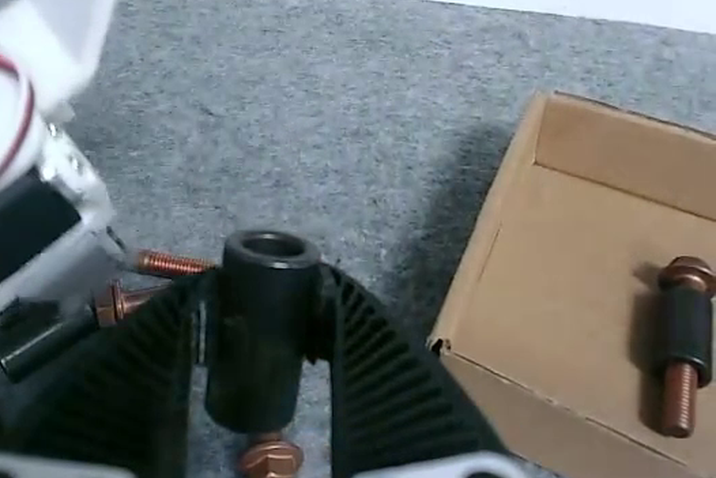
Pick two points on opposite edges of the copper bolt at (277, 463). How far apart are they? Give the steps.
True span: about 1.9 cm
Edges: (238, 463), (301, 463)
Apparent span = 301 - 238 = 63 px
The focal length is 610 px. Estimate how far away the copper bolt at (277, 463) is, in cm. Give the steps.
Depth = focal length * true span / apparent span = 610 * 1.9 / 63 = 18.4 cm
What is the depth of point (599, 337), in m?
0.234
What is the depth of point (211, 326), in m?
0.120
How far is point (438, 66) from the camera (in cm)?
38.0
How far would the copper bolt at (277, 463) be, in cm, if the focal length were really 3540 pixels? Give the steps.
Depth = focal length * true span / apparent span = 3540 * 1.9 / 63 = 106.8 cm
